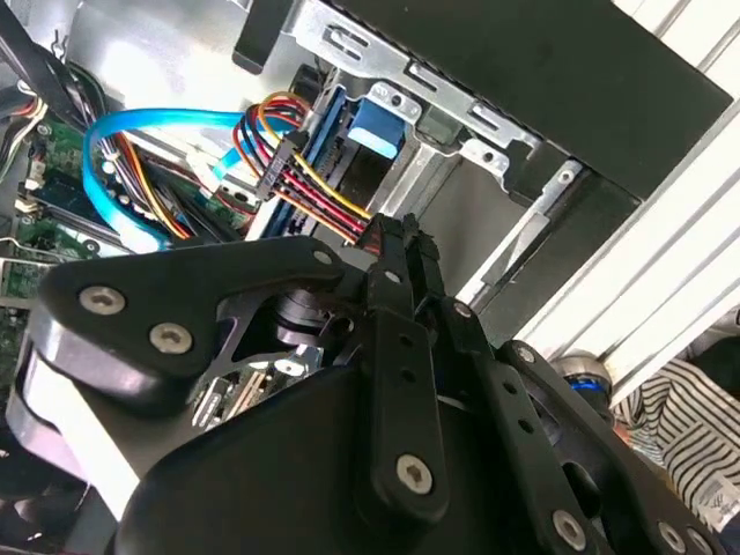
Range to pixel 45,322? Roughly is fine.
Approximately 6 centimeters
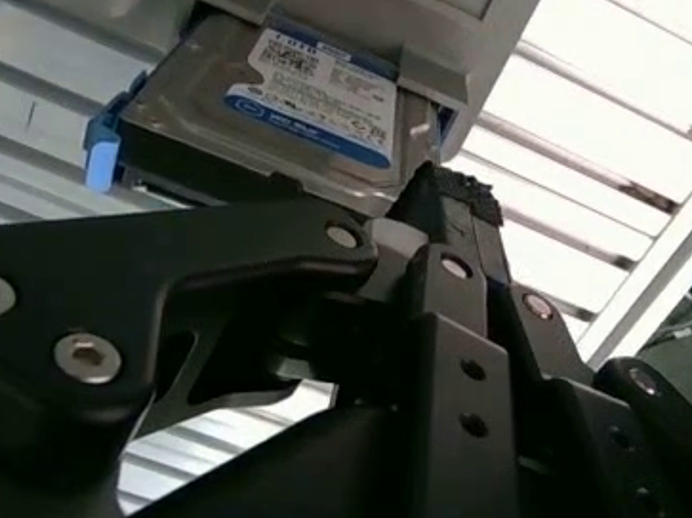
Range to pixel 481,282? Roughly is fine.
Approximately 12 centimeters
